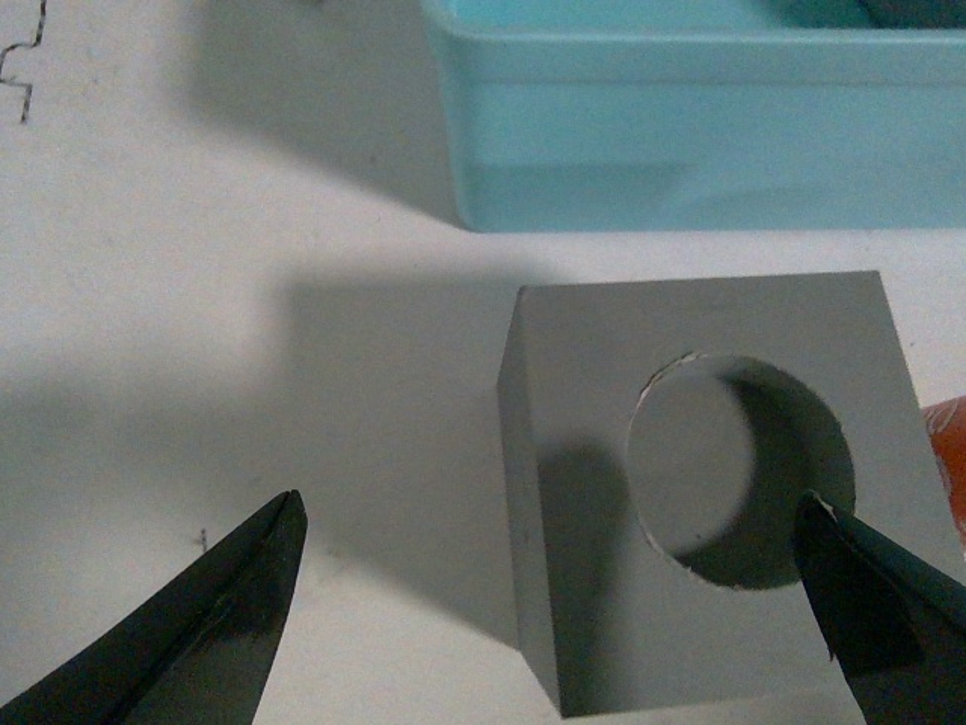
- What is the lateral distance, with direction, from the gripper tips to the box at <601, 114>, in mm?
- Right 23 millimeters
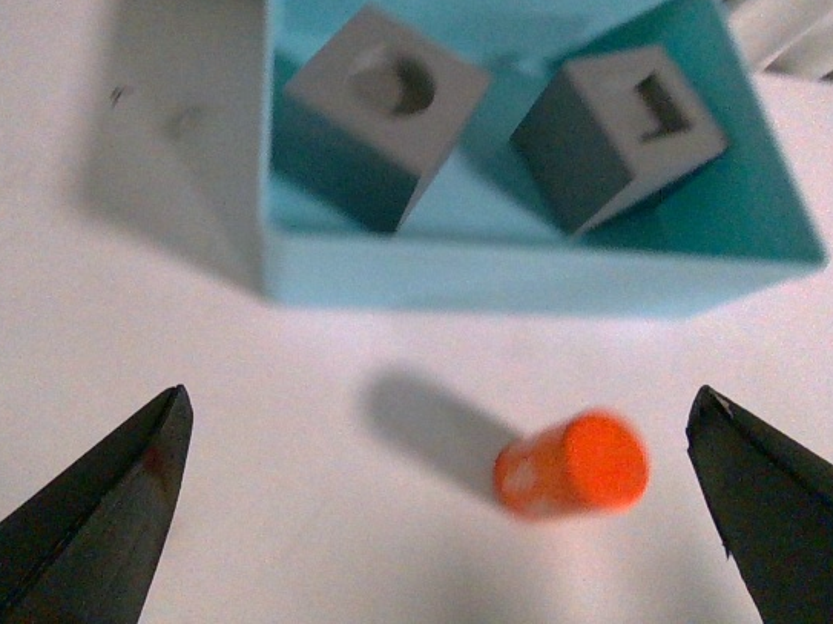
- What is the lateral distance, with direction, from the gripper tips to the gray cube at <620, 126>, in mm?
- Right 144 millimeters
